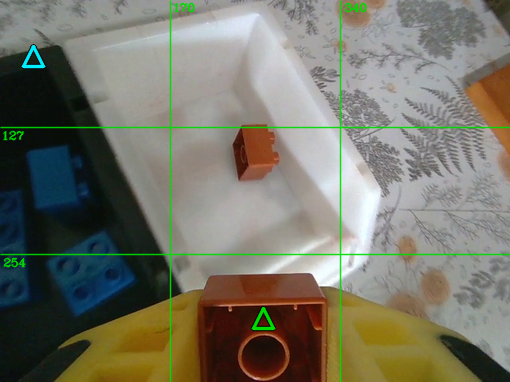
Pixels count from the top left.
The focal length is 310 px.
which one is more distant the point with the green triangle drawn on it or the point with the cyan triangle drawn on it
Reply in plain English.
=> The point with the cyan triangle drawn on it, it's more distant.
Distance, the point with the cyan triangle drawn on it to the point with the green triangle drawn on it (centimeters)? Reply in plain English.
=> It's about 16.0 cm.
